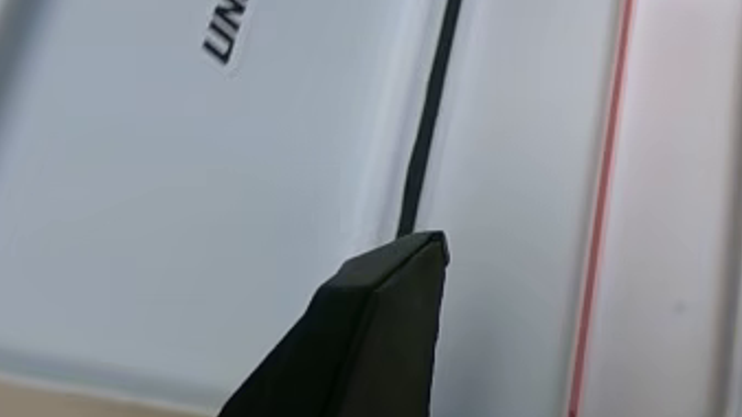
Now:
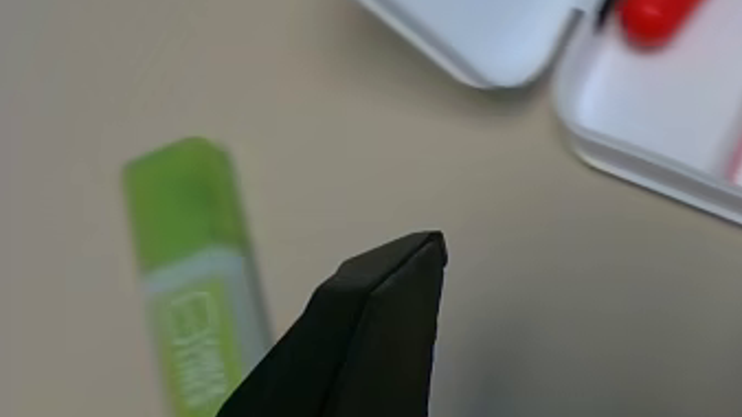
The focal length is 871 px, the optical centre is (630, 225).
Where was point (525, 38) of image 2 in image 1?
hidden
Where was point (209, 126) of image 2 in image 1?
out of view
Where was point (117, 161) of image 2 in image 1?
out of view
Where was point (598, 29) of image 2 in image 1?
hidden
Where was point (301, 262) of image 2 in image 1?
out of view
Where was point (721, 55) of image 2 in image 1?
[529, 296]
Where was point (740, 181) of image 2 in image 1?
out of view
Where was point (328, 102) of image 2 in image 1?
out of view
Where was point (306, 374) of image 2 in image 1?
on the gripper
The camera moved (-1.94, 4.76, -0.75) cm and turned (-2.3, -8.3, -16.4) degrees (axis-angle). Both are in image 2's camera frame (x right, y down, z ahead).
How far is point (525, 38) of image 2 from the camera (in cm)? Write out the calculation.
Same point in image 1: hidden, so can't triangulate
Estimated depth: about 21.0 cm
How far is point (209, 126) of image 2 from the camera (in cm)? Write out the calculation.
Same point in image 1: out of view, so can't triangulate
Estimated depth: about 22.7 cm
